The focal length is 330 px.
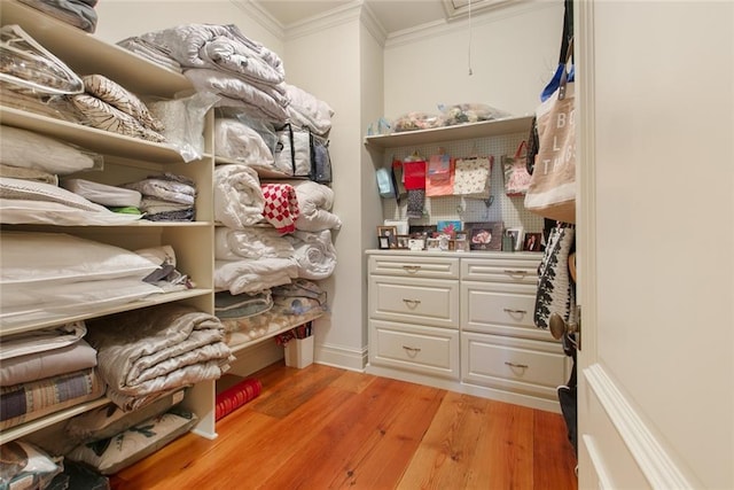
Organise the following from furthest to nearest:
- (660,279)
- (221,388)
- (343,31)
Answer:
(343,31), (221,388), (660,279)

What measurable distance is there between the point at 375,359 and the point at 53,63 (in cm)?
219

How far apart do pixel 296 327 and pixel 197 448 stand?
99 cm

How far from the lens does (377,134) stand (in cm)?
241

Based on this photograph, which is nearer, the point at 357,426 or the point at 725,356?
the point at 725,356

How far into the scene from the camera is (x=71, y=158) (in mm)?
1173

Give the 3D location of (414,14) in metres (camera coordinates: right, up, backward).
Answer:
(0.36, 1.74, -2.50)

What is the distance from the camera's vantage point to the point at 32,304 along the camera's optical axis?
1026mm

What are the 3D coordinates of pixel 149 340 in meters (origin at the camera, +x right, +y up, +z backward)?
(-0.87, -0.38, -1.32)

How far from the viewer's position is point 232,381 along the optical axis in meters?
2.16

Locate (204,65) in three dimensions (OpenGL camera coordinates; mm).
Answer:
(-753, 831, -1534)

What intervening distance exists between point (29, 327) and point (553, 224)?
1.95 metres

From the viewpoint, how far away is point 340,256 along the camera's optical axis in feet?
8.18

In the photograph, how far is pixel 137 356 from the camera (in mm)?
1233

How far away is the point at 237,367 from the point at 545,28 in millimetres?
3160

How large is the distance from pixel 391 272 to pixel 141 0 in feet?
6.80

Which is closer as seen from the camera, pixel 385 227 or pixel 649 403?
pixel 649 403

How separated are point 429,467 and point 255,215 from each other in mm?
1471

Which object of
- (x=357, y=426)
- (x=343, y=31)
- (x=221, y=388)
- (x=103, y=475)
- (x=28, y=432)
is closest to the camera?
(x=28, y=432)

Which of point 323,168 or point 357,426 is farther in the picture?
point 323,168

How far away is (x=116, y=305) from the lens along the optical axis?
125 cm

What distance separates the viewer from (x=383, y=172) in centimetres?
262

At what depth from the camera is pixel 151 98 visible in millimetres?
1611
